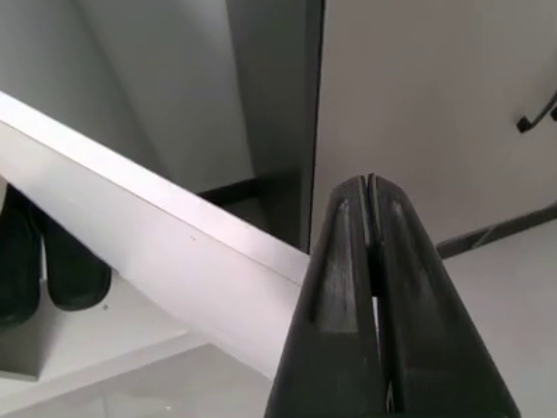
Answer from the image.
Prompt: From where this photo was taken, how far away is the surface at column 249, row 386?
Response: Approximately 87.5 centimeters.

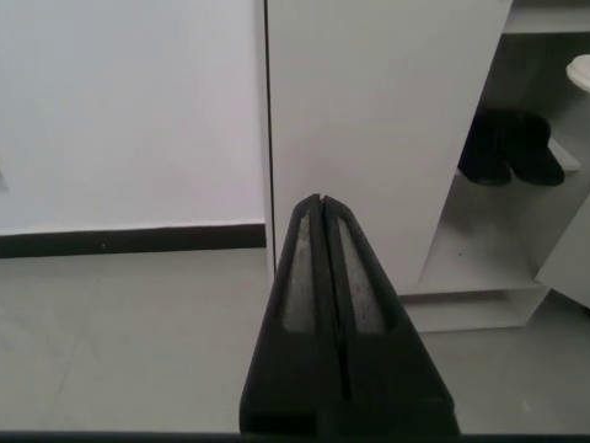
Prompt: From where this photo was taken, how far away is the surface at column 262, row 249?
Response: Approximately 96.1 centimeters.

